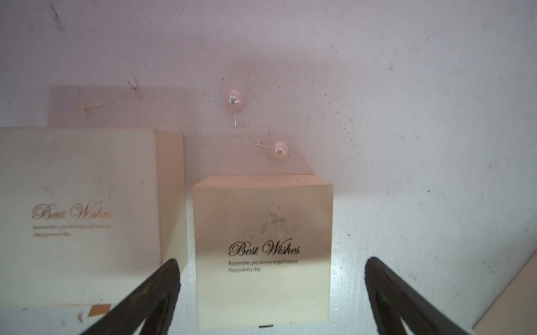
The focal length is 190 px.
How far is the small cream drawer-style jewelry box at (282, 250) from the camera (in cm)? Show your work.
Actual size ~ 8.0 cm
Edge pixels: (196, 253), (331, 249)
Apparent size = sqrt((331 - 196)**2 + (253 - 249)**2) = 135 px
Depth = focal length * actual size / apparent size = 190 * 8.0 / 135 = 11.3 cm
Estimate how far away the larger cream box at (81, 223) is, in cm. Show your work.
Actual size ~ 9.0 cm
Edge pixels: (81, 130), (81, 304)
Apparent size = 304 - 130 = 174 px
Depth = focal length * actual size / apparent size = 190 * 9.0 / 174 = 9.8 cm
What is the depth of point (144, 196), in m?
0.101
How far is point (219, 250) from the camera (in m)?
0.108
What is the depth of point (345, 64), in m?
0.134
